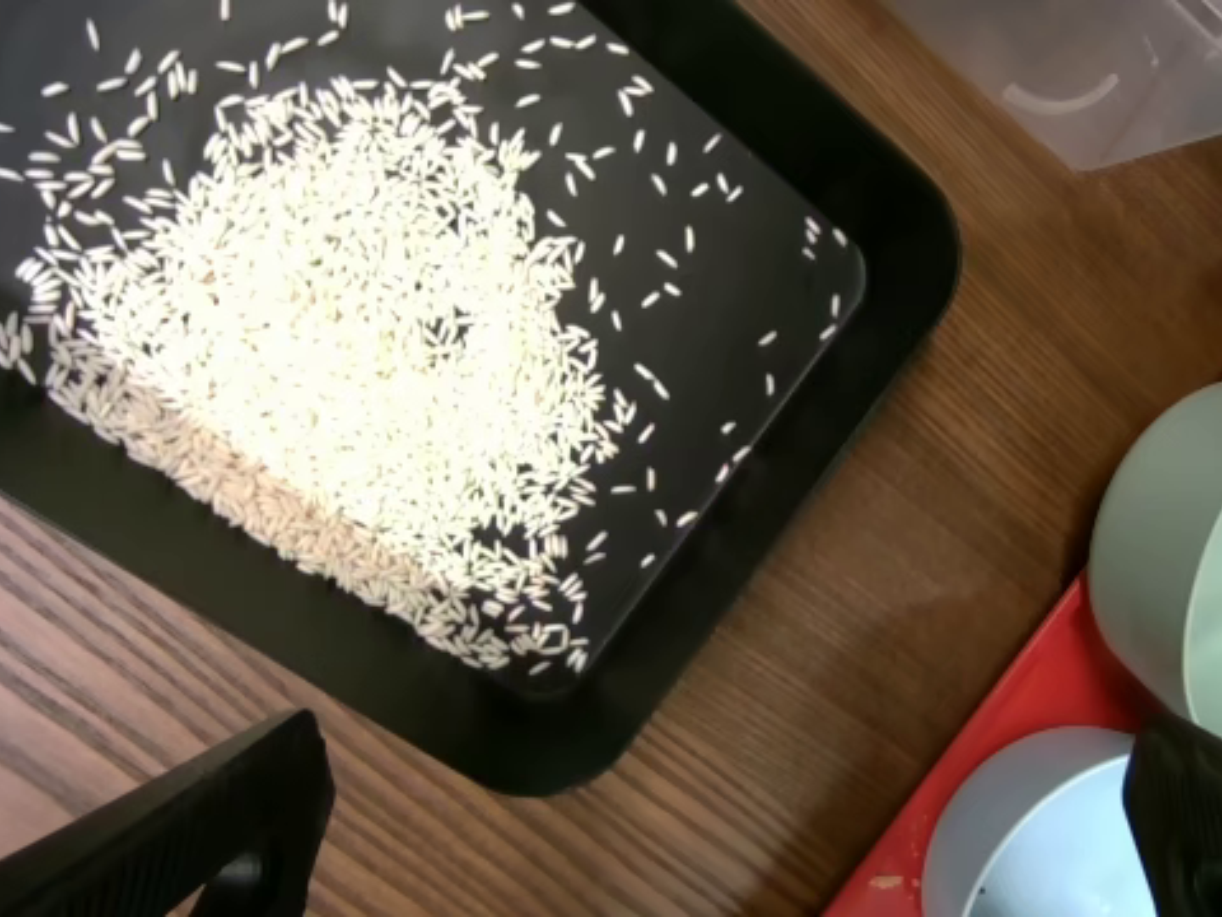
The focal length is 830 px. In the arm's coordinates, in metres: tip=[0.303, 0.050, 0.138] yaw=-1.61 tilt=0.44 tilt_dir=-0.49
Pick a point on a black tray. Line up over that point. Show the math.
Black tray: pixel (525, 742)
Going straight down, the gripper lands at: (627, 544)
Error right in the picture ≈ -0.028 m
Error up in the picture ≈ -0.050 m
Picture right, in the arm's axes = (cos(yaw), sin(yaw)) = (cos(-1.61), sin(-1.61)) = (-0.039, -0.999)
Picture up, in the arm's axes = (-sin(yaw), cos(yaw)) = (0.999, -0.039)
Move = error right × picture right + error up × picture up = -0.028 × (-0.039, -0.999) + (-0.050) × (0.999, -0.039) = (-0.049, 0.030) m
Target = tip + move = (0.303, 0.050) + (-0.049, 0.030) = (0.254, 0.080) m
Distance to move = √((-0.049)² + 0.030²) = 0.057 m
Already lined up (within 0.02 m)? 0.057 ≥ 0.02, so no
